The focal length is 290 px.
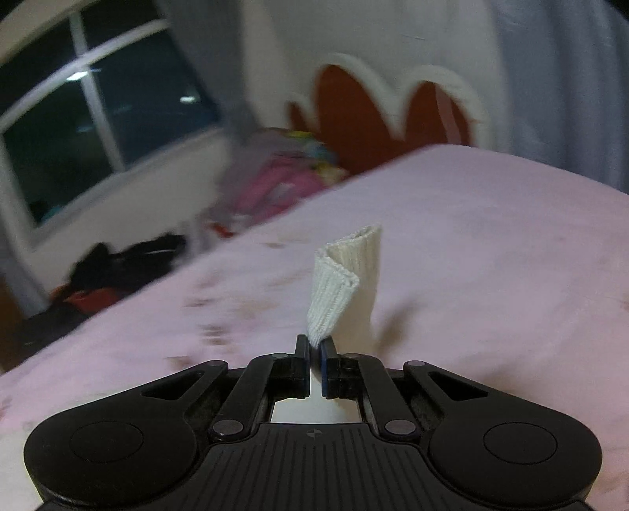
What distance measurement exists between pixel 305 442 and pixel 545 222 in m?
0.430

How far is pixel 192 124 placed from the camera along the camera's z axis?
1604 mm

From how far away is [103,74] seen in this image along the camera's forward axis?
3.826 feet

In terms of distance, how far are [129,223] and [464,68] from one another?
193.3cm

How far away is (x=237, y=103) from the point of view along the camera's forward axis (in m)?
1.565

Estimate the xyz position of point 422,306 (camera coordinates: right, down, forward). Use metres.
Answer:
(0.112, 0.036, 0.288)

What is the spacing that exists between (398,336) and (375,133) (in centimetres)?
102.3

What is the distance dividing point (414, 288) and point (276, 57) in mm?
1944

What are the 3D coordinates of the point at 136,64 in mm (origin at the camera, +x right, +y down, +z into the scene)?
(-1122, -1309, 1245)

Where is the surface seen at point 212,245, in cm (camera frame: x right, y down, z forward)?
(-45.1, -11.7, 124.5)

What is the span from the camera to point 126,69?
1.228 m

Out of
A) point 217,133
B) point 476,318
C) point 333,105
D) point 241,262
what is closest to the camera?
point 476,318

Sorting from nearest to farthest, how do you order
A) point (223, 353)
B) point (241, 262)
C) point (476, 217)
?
1. point (223, 353)
2. point (476, 217)
3. point (241, 262)

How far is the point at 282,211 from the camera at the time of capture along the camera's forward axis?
1211 millimetres

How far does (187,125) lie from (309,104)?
820mm

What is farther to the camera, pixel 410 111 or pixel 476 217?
pixel 410 111

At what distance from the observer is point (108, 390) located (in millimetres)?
303

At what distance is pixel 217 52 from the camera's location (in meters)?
1.345

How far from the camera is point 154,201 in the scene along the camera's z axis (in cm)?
164.9

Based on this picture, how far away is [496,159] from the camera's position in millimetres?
492

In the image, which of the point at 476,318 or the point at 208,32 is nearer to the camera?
the point at 476,318

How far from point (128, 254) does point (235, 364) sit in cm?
110.1

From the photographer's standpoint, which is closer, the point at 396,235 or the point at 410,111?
the point at 396,235
